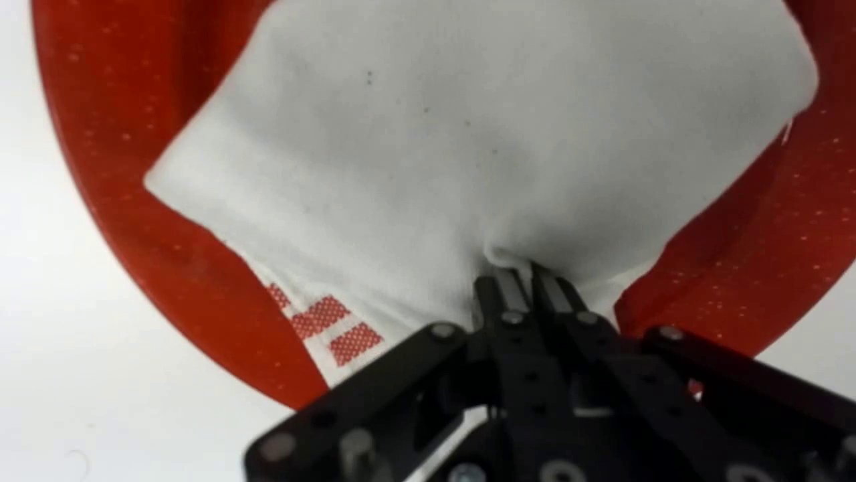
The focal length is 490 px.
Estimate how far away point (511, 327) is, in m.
0.125
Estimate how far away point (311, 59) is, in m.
0.159
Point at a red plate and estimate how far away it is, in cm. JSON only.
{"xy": [135, 55], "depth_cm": 15.4}
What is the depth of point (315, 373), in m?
0.189
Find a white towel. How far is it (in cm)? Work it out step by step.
Location: (426, 139)
Edge pixels: (199, 223), (800, 31)
Span in the image = √((800 - 199)² + (223 - 31)²) = 631 px
Actual span ≈ 20.4 cm
Distance from the camera = focal length × actual span / span in the image = 490 × 20.4 / 631 = 15.8 cm
